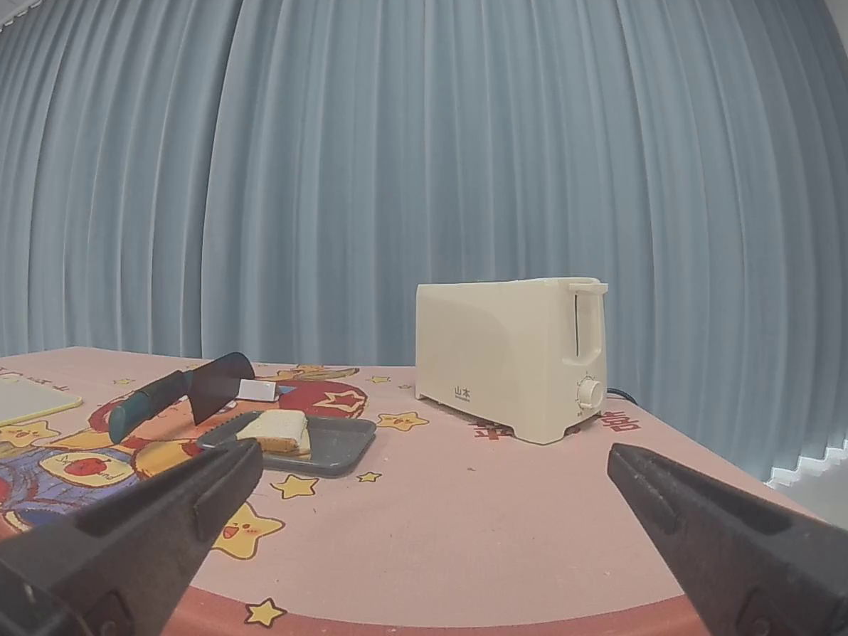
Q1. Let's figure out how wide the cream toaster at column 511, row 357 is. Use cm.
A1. Around 14.9 cm

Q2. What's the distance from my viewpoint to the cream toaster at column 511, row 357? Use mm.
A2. Around 355 mm

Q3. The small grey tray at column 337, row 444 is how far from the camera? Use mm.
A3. Around 323 mm

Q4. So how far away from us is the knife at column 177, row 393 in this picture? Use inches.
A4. Around 12.3 in

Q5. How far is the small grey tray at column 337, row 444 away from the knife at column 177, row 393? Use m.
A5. Around 0.172 m

